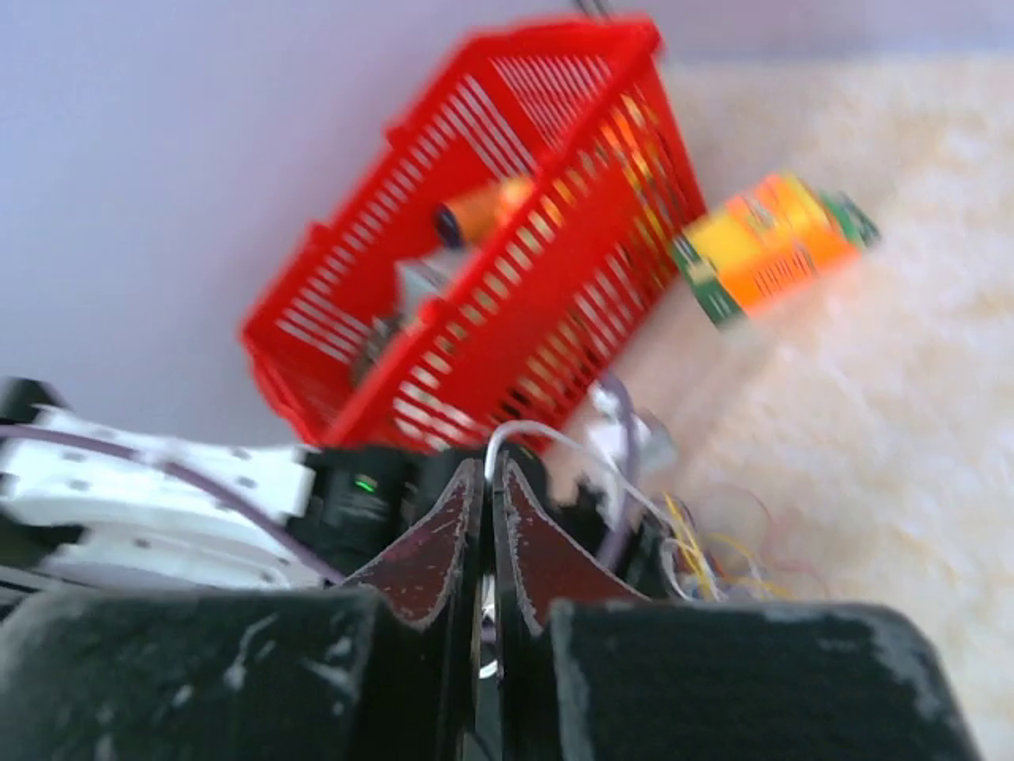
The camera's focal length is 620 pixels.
Before I do anything, I need to know how wide the box at 780,233 is.
[a] 2.9cm [b] 5.3cm [c] 9.7cm
c
What's the depth to the box at 780,233?
[a] 112.8cm [b] 53.2cm [c] 507.7cm [d] 239.3cm
b
